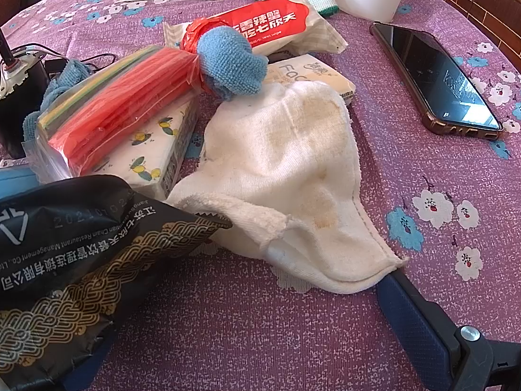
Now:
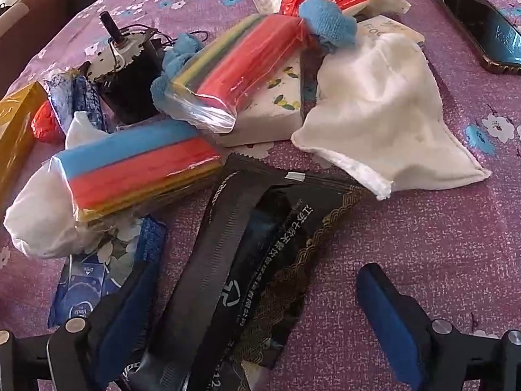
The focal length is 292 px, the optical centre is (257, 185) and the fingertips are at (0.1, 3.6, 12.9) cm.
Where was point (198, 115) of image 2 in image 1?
[48, 169]
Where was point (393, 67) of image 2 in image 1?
[299, 129]
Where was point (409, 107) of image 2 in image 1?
[311, 185]
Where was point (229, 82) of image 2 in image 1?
[79, 134]
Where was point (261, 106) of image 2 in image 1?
[116, 169]
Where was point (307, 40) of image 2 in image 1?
[200, 82]
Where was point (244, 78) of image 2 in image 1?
[102, 129]
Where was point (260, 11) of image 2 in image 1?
[167, 39]
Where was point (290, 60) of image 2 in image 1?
[173, 108]
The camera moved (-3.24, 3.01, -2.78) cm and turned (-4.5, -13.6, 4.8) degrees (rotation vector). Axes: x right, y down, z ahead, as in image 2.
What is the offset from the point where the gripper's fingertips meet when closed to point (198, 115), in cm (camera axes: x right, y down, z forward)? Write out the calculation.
Match in image 1: (48, 169)
Lens distortion: too large to triangulate
Depth by eye: about 15.3 cm
Right of the camera: about -3.2 cm
Down from the camera: about -3.8 cm
Offset = (right, down, depth) - fingertips = (-3.2, -3.8, 15.3) - (0.1, 3.6, 12.9) = (-3.3, -7.4, 2.4) cm
Between the fingers? no
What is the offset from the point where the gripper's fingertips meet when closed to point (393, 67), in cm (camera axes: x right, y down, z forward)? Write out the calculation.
Match in image 1: (299, 129)
Lens distortion: too large to triangulate
Depth by eye: about 14.2 cm
Right of the camera: about 7.7 cm
Down from the camera: about -6.7 cm
Offset = (right, down, depth) - fingertips = (7.7, -6.7, 14.2) - (0.1, 3.6, 12.9) = (7.6, -10.3, 1.3) cm
Between the fingers? no
